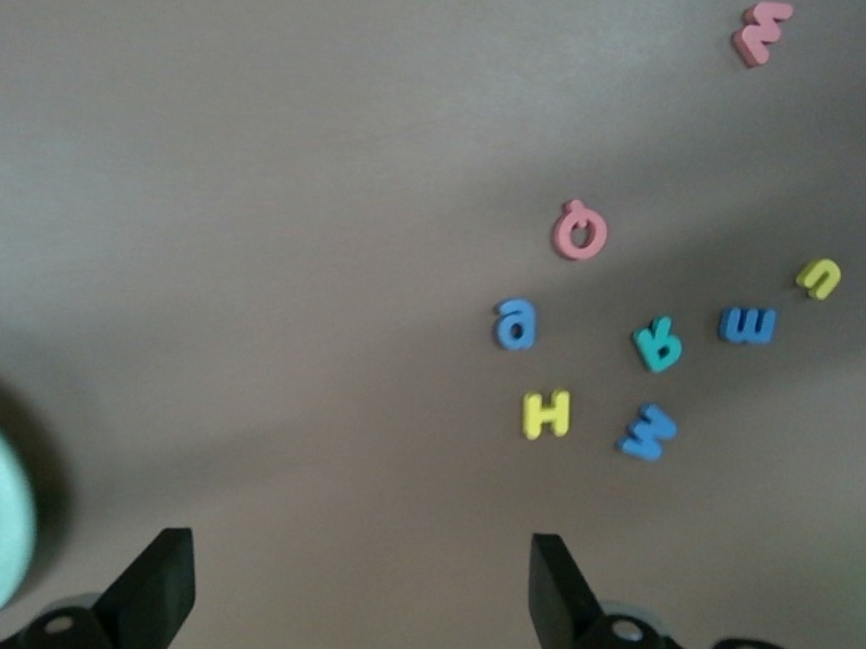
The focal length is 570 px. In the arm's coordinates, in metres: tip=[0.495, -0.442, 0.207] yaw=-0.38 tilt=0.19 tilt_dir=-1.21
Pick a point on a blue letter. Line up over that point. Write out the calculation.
Blue letter: pixel (514, 331)
Going straight down, the gripper lands at: (339, 367)
Gap right in the image ≈ 0.118 m
Gap up in the image ≈ 0.018 m
Image right, in the arm's axes = (cos(yaw), sin(yaw)) = (cos(-0.38), sin(-0.38)) = (0.929, -0.371)
Image up, in the arm's axes = (-sin(yaw), cos(yaw)) = (0.371, 0.929)
Move = gap right × image right + gap up × image up = 0.118 × (0.929, -0.371) + 0.018 × (0.371, 0.929) = (0.116, -0.027) m
Target = tip + move = (0.495, -0.442) + (0.116, -0.027) = (0.611, -0.469) m
Length of the move = √(0.116² + (-0.027)²) = 0.119 m
Lined up to begin with (within 0.02 m)? 0.119 ≥ 0.02, so no
